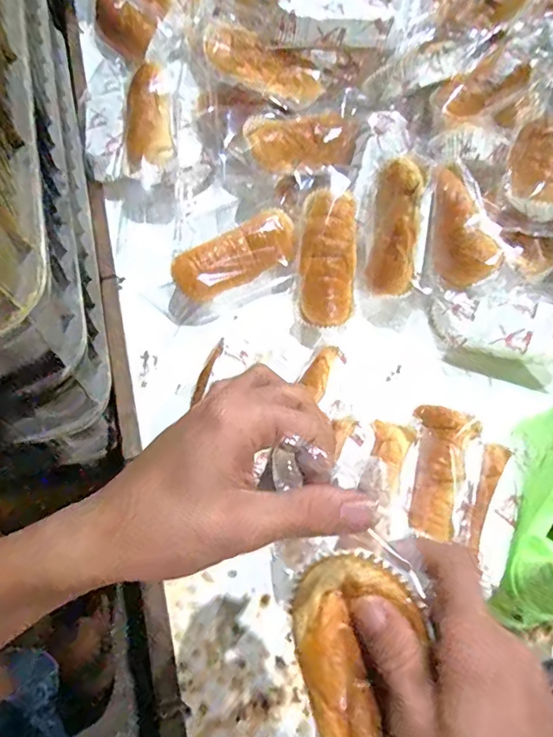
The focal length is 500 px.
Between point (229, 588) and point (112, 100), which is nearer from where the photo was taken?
point (229, 588)

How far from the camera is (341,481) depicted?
16.64 inches

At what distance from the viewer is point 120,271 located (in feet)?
1.875

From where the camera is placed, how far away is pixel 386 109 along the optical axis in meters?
0.549

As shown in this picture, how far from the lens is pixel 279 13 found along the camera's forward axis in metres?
0.555

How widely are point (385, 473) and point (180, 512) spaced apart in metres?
0.261

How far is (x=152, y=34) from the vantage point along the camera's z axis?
0.666 m

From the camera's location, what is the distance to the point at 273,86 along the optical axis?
576 millimetres

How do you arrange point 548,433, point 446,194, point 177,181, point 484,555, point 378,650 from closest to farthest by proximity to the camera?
point 378,650 → point 484,555 → point 548,433 → point 446,194 → point 177,181

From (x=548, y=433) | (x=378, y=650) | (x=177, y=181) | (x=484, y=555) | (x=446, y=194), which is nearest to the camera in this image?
(x=378, y=650)

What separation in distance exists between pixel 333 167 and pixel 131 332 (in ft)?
0.952

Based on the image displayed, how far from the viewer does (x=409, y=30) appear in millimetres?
620

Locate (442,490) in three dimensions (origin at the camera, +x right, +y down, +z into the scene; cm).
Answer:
(14.4, 10.5, 43.4)

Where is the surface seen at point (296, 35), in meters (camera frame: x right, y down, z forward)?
(0.022, -0.373, 0.563)

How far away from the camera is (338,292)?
0.523 metres

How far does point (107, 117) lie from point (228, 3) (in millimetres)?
291

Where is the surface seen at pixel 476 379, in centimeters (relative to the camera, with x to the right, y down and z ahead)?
(21.7, 1.2, 54.6)

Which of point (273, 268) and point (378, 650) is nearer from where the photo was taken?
point (378, 650)

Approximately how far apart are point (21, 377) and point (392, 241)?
372 millimetres

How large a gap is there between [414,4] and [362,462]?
1.893 feet

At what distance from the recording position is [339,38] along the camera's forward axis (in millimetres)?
571

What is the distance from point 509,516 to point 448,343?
0.195 meters

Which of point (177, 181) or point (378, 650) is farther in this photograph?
point (177, 181)
